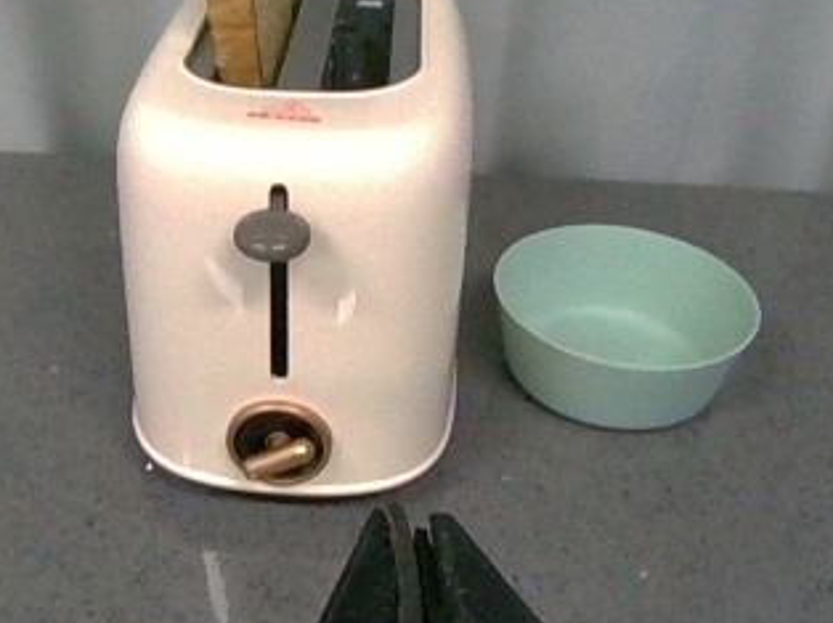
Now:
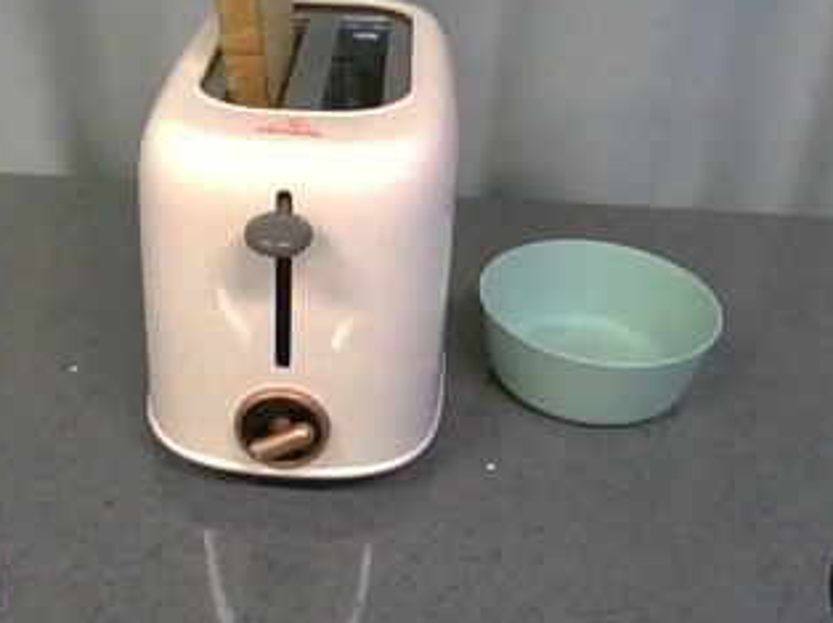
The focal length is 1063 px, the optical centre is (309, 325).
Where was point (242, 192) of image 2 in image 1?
[233, 185]
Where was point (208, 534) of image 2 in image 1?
[198, 557]
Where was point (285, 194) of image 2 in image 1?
[279, 189]
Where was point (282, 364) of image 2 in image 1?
[278, 374]
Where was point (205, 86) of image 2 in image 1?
[191, 64]
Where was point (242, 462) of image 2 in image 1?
[235, 479]
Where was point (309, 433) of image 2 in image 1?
[308, 449]
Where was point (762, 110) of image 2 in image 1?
[795, 80]
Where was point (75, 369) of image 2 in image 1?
[56, 369]
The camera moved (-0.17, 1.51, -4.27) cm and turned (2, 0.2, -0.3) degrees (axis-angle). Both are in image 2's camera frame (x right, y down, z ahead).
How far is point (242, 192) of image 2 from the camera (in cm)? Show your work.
Match in image 1: (233, 185)
Lens distortion: small
With the camera's turn undone = (233, 185) rotated by (-2, -0.2, 0.3) degrees = (230, 222)
Shift in y = 222 - 192 = 30 px
Pixels from centre = 222 - 325 = -103 px
Depth = (focal length * move down - pixels from centre * move ahead) / shift = (1063 * 1.51 - (-103) * (-4.27)) / 30 = (1605.13 - 439.81) / 30 = 1165.32 / 30 = 38.8 cm
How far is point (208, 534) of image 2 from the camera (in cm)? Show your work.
Match in image 1: (198, 557)
Lens distortion: small
With the camera's turn undone = (198, 557) rotated by (-2, -0.2, 0.3) degrees = (192, 596)
Shift in y = 596 - 534 = 62 px
Pixels from centre = 596 - 325 = 271 px
Depth = (focal length * move down - pixels from centre * move ahead) / shift = (1063 * 1.51 - 271 * (-4.27)) / 62 = (1605.13 - (-1157.17)) / 62 = 2762.3 / 62 = 44.6 cm
